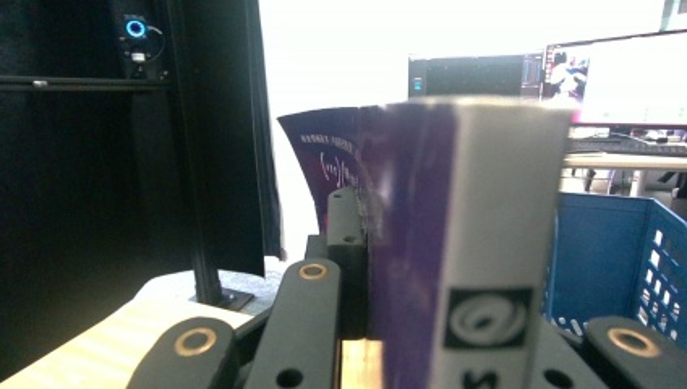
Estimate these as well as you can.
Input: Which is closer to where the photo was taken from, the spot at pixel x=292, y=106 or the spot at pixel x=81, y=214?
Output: spot at pixel x=81, y=214
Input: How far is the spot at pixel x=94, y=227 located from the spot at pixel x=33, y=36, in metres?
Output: 0.66
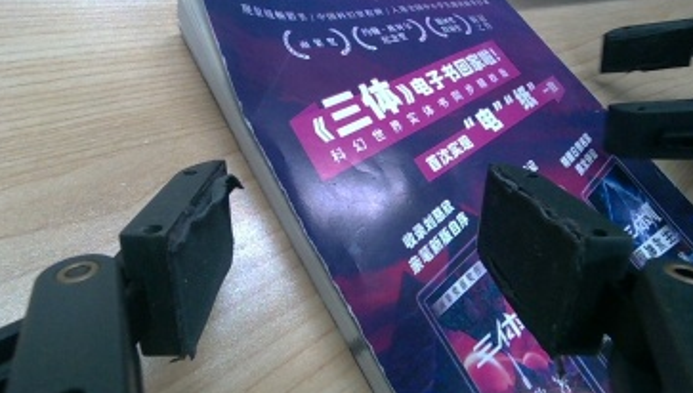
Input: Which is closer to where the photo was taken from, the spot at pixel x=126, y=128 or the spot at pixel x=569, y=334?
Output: spot at pixel x=569, y=334
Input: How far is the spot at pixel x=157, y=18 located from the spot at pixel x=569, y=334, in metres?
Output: 0.16
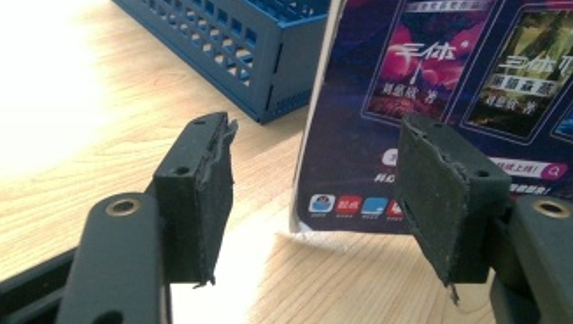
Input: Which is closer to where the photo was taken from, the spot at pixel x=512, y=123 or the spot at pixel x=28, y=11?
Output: spot at pixel x=512, y=123
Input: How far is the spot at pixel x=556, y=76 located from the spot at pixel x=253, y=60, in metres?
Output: 0.20
